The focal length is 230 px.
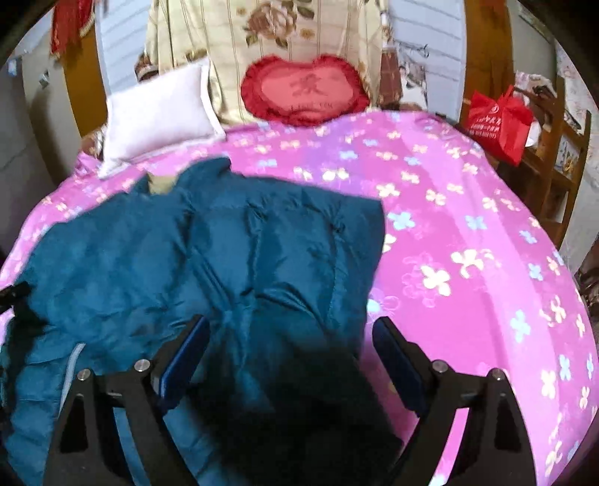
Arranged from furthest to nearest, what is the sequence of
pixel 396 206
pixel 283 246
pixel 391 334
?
pixel 396 206 > pixel 283 246 > pixel 391 334

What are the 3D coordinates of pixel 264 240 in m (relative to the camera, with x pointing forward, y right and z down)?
(0.155, -0.017, -0.010)

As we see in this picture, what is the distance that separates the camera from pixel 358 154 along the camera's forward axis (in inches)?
16.17

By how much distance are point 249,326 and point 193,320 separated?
40 millimetres

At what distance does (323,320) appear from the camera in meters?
0.121

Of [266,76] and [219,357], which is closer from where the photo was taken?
[219,357]

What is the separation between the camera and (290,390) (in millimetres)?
102

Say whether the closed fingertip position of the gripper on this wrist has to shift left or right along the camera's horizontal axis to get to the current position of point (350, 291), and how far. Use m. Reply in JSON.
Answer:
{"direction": "right", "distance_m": 0.037}

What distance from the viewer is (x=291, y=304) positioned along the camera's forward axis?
0.417ft

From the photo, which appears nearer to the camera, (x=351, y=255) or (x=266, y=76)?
(x=351, y=255)

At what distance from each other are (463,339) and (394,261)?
0.357 feet

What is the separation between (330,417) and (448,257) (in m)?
0.218

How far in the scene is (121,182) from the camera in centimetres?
44.7

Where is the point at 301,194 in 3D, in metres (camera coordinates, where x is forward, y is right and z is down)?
(0.177, 0.010, -0.048)

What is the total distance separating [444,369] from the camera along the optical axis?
0.063 metres

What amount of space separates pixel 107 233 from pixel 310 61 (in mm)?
891

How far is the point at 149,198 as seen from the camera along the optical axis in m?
0.198

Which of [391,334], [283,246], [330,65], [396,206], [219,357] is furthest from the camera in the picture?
[330,65]

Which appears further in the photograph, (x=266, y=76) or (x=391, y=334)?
(x=266, y=76)

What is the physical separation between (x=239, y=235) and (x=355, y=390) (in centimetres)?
12.5

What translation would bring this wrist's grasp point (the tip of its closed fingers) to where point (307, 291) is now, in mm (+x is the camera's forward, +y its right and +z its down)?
(2, 9, -16)

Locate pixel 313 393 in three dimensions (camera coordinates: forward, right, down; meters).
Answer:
(0.098, 0.012, 0.068)

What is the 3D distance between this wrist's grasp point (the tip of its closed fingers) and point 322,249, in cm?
4.9

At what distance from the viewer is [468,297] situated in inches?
7.07

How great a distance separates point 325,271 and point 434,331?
0.399ft

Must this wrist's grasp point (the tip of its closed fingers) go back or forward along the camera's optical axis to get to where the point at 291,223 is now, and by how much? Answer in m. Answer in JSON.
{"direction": "forward", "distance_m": 0.029}

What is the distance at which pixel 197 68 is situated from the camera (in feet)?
1.832
